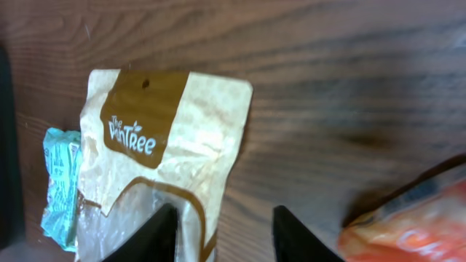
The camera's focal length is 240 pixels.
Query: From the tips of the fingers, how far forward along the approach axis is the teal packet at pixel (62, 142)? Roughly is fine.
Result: 6 in
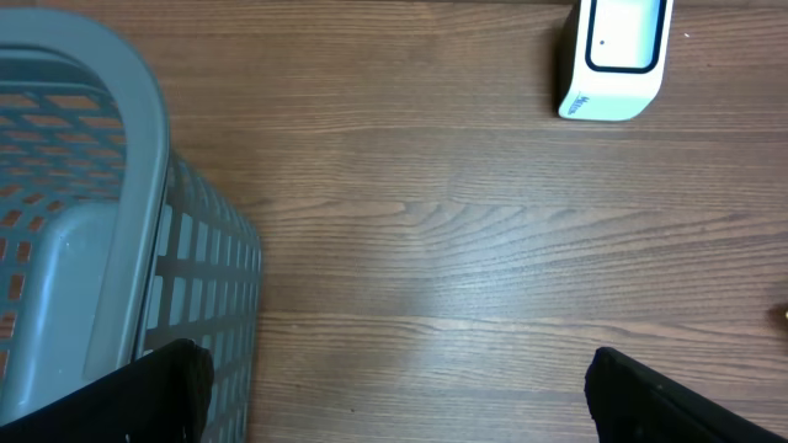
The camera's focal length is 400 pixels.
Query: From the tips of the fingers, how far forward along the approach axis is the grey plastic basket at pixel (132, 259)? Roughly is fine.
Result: 2 in
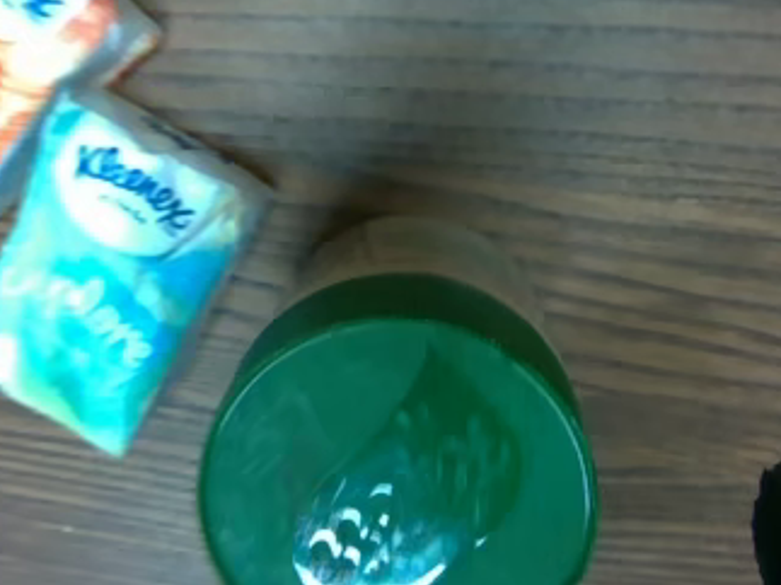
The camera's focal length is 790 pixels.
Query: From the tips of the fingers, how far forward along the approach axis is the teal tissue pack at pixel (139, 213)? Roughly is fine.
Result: 3 in
